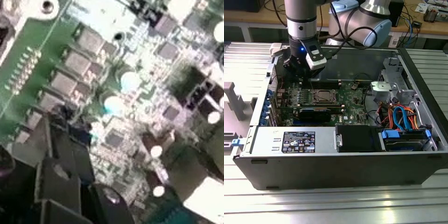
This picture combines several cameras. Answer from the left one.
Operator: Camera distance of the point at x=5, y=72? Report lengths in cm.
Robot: It's roughly 19.5 cm from the lens.
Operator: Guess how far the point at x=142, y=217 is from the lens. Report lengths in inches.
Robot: The depth is 9.4 in.
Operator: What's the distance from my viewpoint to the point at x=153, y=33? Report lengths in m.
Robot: About 0.201 m.
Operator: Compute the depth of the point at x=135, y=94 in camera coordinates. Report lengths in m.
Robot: Approximately 0.210 m.
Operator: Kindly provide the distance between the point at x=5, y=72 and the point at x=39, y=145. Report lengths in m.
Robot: Roughly 0.059 m.
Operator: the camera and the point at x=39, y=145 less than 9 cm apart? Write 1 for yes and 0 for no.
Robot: 0
